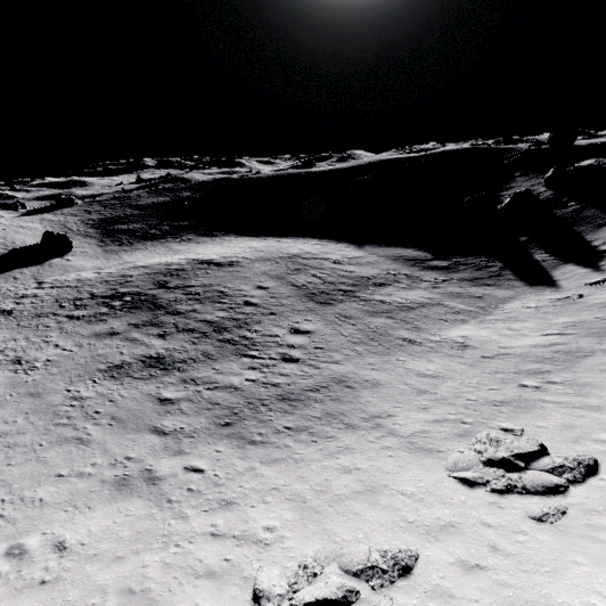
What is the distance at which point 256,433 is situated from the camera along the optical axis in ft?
45.7

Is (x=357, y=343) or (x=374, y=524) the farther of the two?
(x=357, y=343)

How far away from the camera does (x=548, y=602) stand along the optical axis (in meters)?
6.67

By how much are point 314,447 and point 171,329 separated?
13.6m

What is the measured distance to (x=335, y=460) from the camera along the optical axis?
12061mm

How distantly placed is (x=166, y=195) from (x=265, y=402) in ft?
208

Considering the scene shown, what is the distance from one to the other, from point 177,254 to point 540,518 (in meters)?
39.9

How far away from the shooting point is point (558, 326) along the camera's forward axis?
19.3 m

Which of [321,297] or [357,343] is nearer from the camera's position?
[357,343]

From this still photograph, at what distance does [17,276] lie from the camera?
116ft

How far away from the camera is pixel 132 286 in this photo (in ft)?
100

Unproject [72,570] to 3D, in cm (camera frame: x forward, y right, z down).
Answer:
(886, -539, 621)

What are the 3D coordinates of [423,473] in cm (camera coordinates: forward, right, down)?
(1082, 347, 490)

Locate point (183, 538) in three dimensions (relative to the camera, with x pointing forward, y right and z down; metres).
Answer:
(9.55, -3.01, 5.92)

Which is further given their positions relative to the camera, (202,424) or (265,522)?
(202,424)

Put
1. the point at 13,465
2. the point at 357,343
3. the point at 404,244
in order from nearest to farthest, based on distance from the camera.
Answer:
the point at 13,465, the point at 357,343, the point at 404,244

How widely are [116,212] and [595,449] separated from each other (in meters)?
64.9

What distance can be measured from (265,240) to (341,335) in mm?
26787

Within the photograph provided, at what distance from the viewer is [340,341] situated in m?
20.6

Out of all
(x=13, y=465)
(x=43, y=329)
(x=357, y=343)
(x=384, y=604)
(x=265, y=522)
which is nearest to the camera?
(x=384, y=604)

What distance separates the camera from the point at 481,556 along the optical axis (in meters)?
8.00

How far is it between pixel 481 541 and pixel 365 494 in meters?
2.98

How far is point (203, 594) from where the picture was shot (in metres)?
7.93
